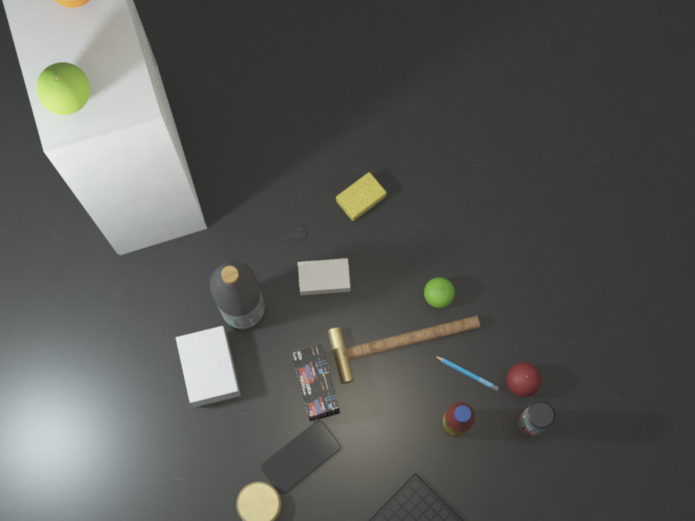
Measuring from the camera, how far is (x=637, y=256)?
2.443 m

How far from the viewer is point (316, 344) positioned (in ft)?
7.861

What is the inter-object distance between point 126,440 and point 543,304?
879 mm

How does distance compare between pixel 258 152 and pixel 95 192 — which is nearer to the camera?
pixel 95 192

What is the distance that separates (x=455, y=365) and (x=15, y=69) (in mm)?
1128

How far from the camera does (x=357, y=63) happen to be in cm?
255.2

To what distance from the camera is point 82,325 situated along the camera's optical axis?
7.893 feet

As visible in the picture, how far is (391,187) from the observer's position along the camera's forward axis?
2.481 meters

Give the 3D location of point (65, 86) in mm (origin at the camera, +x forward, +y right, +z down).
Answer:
(1795, -426, -263)

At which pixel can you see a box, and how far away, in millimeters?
(316,383), 2297 millimeters

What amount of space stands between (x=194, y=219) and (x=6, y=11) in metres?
0.617

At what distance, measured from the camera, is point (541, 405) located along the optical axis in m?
2.231

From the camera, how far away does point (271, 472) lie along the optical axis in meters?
2.323

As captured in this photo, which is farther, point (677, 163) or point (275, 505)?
point (677, 163)

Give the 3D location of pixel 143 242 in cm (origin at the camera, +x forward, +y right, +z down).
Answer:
(241.0, -41.3, -3.7)

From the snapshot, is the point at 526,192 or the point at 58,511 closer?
the point at 58,511

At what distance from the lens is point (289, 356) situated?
2390 millimetres

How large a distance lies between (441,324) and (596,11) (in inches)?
30.77
